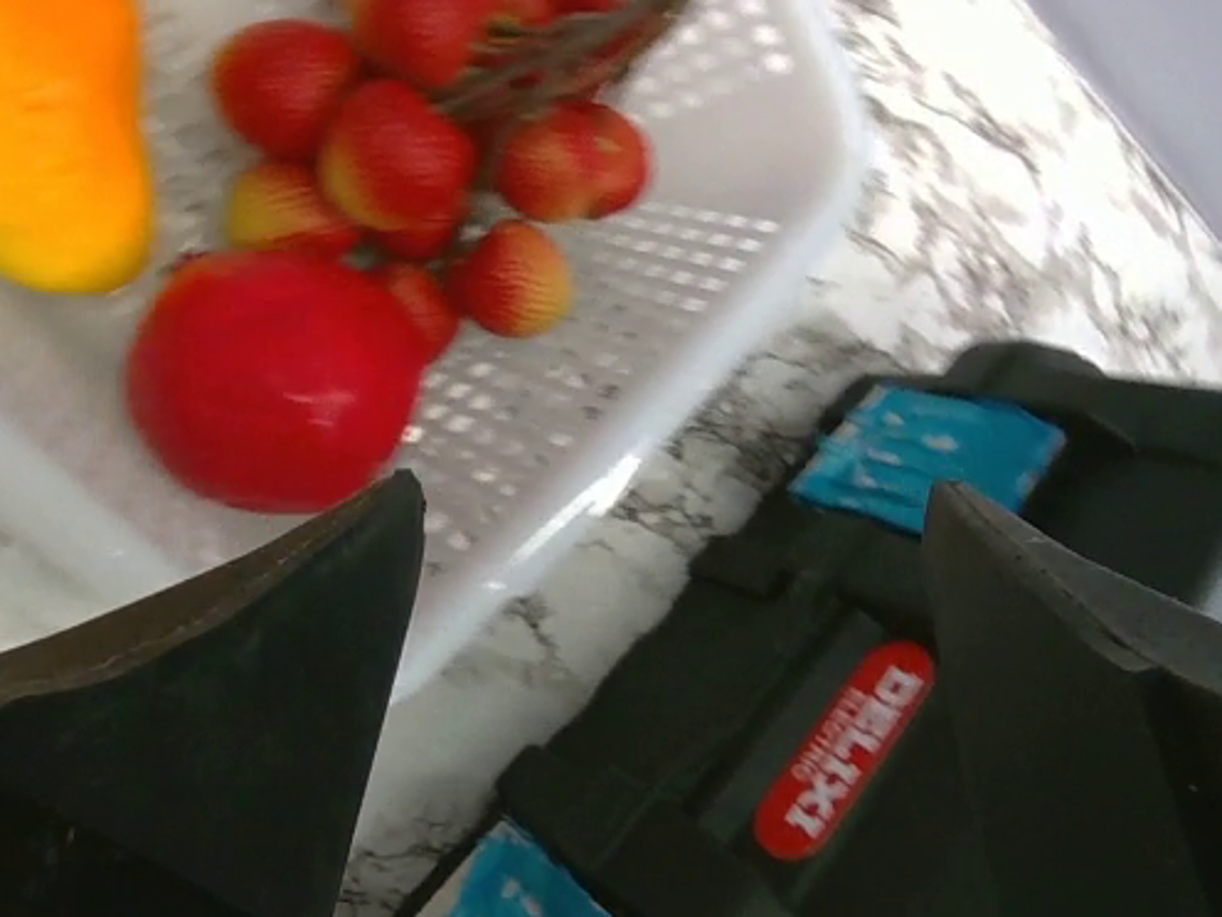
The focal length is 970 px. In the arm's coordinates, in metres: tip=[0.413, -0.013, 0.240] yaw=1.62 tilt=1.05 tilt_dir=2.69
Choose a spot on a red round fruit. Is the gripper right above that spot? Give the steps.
Red round fruit: at (279, 380)
Where the gripper would land: (353, 452)
Gap right in the image ≈ -0.019 m
Gap up in the image ≈ 0.019 m
Image right, in the arm's axes = (cos(yaw), sin(yaw)) = (cos(1.62), sin(1.62)) = (-0.049, 0.999)
Image up, in the arm's axes = (-sin(yaw), cos(yaw)) = (-0.999, -0.049)
Move = gap right × image right + gap up × image up = -0.019 × (-0.049, 0.999) + 0.019 × (-0.999, -0.049) = (-0.018, -0.020) m
Goal = tip + move = (0.413, -0.013) + (-0.018, -0.020) = (0.395, -0.033) m
Distance to move = √((-0.018)² + (-0.020)²) = 0.027 m
Lined up (within 0.02 m)? 0.027 ≥ 0.02, so no
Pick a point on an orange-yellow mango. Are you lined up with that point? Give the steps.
Orange-yellow mango: at (30, 77)
Where the gripper would land: (353, 452)
Gap right in the image ≈ -0.071 m
Gap up in the image ≈ 0.090 m
Image right, in the arm's axes = (cos(yaw), sin(yaw)) = (cos(1.62), sin(1.62)) = (-0.049, 0.999)
Image up, in the arm's axes = (-sin(yaw), cos(yaw)) = (-0.999, -0.049)
Move = gap right × image right + gap up × image up = -0.071 × (-0.049, 0.999) + 0.090 × (-0.999, -0.049) = (-0.086, -0.075) m
Goal = tip + move = (0.413, -0.013) + (-0.086, -0.075) = (0.327, -0.088) m
Distance to move = √((-0.086)² + (-0.075)²) = 0.114 m
Lined up (within 0.02 m)? 0.114 ≥ 0.02, so no
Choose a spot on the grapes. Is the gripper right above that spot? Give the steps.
Grapes: at (449, 99)
Where the gripper would land: (353, 452)
Gap right in the image ≈ 0.028 m
Gap up in the image ≈ 0.100 m
Image right, in the arm's axes = (cos(yaw), sin(yaw)) = (cos(1.62), sin(1.62)) = (-0.049, 0.999)
Image up, in the arm's axes = (-sin(yaw), cos(yaw)) = (-0.999, -0.049)
Move = gap right × image right + gap up × image up = 0.028 × (-0.049, 0.999) + 0.100 × (-0.999, -0.049) = (-0.101, 0.023) m
Goal = tip + move = (0.413, -0.013) + (-0.101, 0.023) = (0.312, 0.010) m
Distance to move = √((-0.101)² + 0.023²) = 0.104 m
Lined up (within 0.02 m)? 0.104 ≥ 0.02, so no
